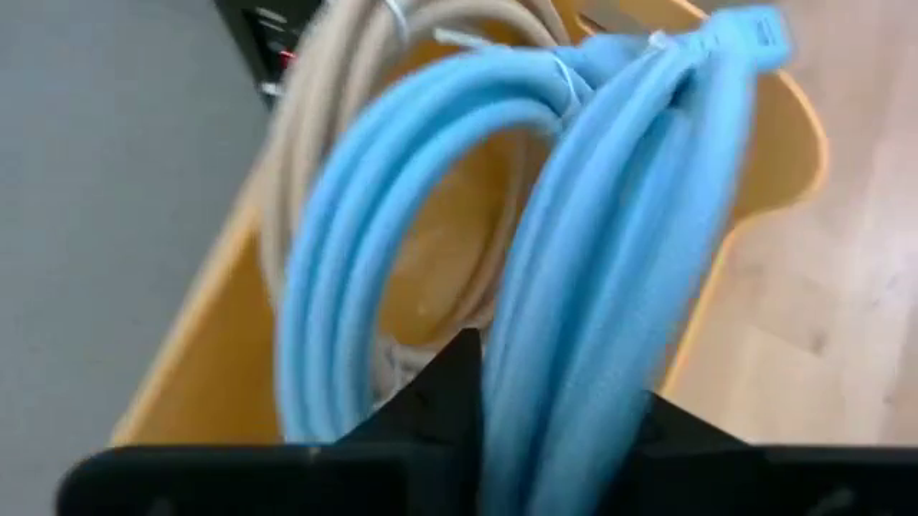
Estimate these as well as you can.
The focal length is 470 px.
[request] Does the claw lie to the left of the beige coil located at <323, 131> here? (yes/no)
[reply] no
[request] Relative to the blue coil located at <567, 360>, which way is the beige coil located at <323, 131> in the photo: right or left?
[reply] left
